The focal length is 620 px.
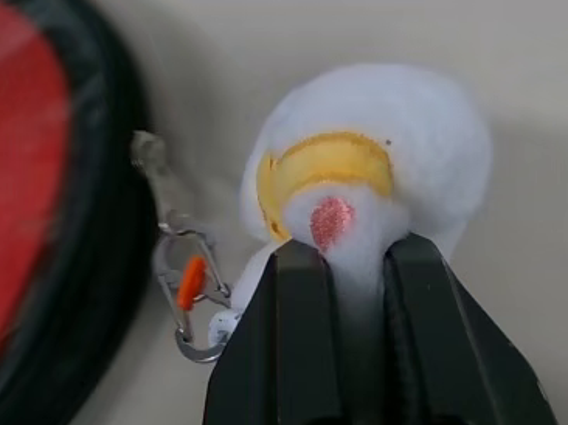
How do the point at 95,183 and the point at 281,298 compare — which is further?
the point at 95,183

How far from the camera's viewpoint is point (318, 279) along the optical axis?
7.5 cm

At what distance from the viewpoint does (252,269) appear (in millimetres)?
100

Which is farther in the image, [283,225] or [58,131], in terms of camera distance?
[58,131]

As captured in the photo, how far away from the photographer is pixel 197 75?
192mm

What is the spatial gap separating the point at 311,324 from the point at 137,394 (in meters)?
0.108

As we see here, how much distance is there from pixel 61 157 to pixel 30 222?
19 mm

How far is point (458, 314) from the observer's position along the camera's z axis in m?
0.070

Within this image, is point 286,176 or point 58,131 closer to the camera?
point 286,176

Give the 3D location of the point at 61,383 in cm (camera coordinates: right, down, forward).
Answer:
(-5.3, 4.1, 14.6)

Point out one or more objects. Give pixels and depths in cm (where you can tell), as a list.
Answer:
- small metal clip [190, 289]
- white pull charm [365, 141]: 9.0 cm

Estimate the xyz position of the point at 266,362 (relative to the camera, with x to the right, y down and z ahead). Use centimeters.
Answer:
(-0.2, 1.6, 6.8)

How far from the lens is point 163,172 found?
0.168 m

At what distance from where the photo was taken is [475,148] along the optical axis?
9.9cm

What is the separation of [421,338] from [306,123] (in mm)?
42

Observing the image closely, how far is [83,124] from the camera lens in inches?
6.50

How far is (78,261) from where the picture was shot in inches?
5.92

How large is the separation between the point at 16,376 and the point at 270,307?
9.5 centimetres
